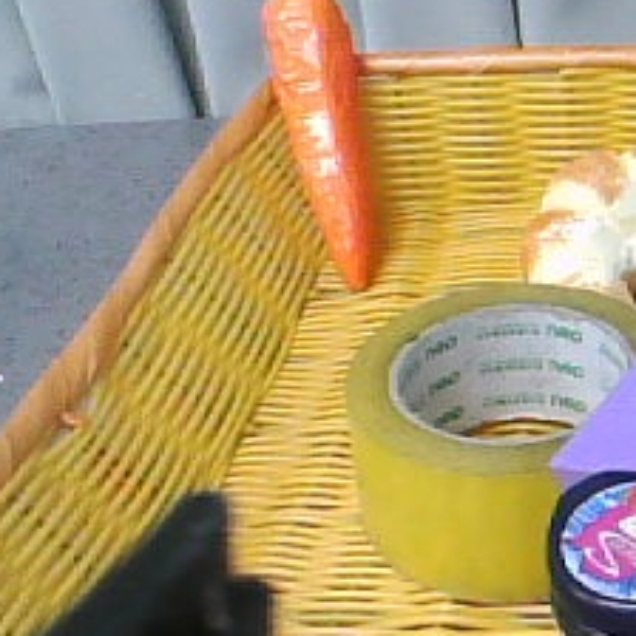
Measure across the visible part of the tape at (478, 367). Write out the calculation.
Physical size ≈ 11.1 cm
Edge pixels: (409, 575), (531, 287)
Size in pixels = √((531 − 409)² + (575 − 287)²) = 313 px
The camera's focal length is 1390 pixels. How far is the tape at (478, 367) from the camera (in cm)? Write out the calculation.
Distance from the camera = focal length × physical size ÷ size in pixels = 1390 × 11.1 ÷ 313 = 49.3 cm
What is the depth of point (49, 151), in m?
0.794
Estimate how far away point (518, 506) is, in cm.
41.3
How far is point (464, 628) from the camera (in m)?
0.428
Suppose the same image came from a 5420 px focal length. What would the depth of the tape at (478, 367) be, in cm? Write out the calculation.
Distance from the camera = focal length × physical size ÷ size in pixels = 5420 × 11.1 ÷ 313 = 192.2 cm
